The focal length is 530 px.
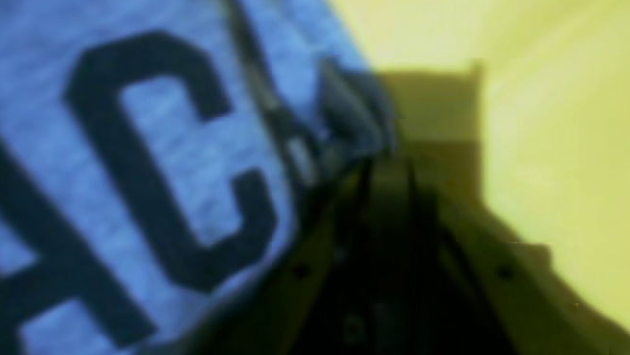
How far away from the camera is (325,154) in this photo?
0.115m

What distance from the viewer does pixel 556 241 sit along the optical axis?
0.388 ft

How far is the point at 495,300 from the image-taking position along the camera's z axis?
7.1cm

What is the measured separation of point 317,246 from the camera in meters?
0.092

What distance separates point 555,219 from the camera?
0.386ft

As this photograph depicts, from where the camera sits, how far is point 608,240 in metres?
0.117

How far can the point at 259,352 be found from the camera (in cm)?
6.7
